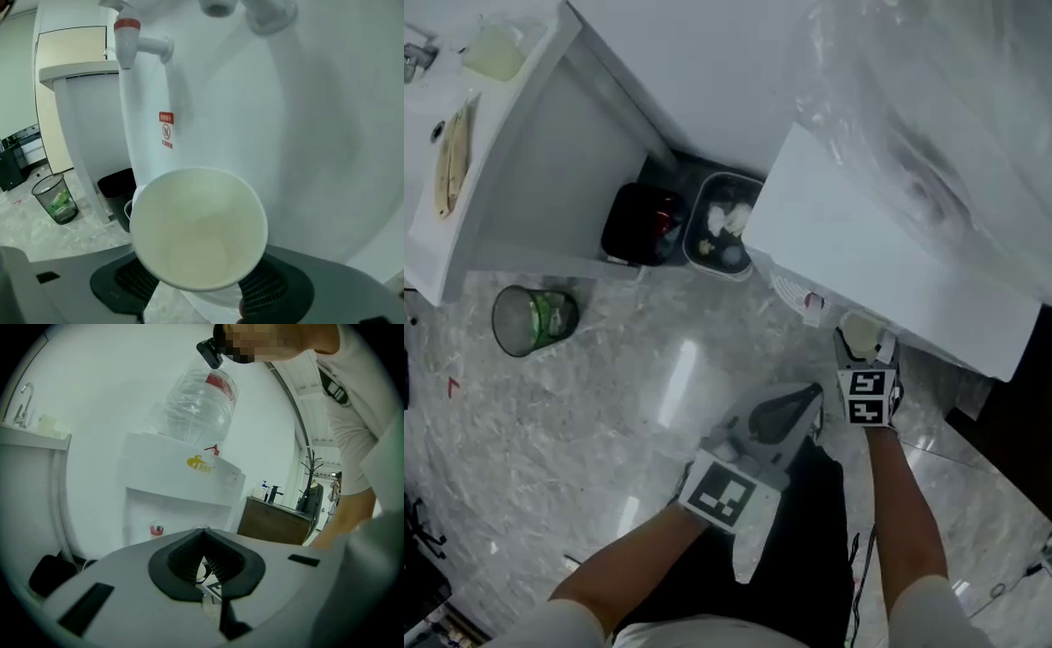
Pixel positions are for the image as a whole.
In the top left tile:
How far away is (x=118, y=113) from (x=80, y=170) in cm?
32.8

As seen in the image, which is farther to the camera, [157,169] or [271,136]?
[157,169]

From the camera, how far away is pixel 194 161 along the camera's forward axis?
12.2 cm

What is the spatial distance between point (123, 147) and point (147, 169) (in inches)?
20.93

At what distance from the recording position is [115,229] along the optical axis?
0.636 meters

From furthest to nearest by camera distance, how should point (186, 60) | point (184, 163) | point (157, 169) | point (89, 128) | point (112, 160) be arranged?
point (112, 160), point (89, 128), point (157, 169), point (184, 163), point (186, 60)

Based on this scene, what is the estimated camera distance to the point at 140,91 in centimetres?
16.2

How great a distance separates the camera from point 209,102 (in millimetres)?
92

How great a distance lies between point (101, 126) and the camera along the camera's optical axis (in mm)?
510

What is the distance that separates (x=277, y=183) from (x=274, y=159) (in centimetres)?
1.4

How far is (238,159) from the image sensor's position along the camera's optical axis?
8.7cm

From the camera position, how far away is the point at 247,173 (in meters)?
0.084

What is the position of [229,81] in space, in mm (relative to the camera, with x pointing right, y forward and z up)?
(18, 77, 52)

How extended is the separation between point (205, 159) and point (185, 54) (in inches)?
3.69

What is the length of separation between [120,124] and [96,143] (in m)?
0.149

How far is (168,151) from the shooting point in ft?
0.491

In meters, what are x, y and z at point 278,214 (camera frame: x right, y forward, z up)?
(0.049, 0.071, -0.032)

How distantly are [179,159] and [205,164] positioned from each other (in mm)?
38

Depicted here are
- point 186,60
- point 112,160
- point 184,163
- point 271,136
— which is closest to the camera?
point 271,136

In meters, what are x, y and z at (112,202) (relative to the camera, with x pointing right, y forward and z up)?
(-0.402, 0.490, -0.172)

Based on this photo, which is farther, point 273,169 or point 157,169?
point 157,169

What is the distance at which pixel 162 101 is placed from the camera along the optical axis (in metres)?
0.135

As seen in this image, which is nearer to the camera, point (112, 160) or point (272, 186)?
point (272, 186)
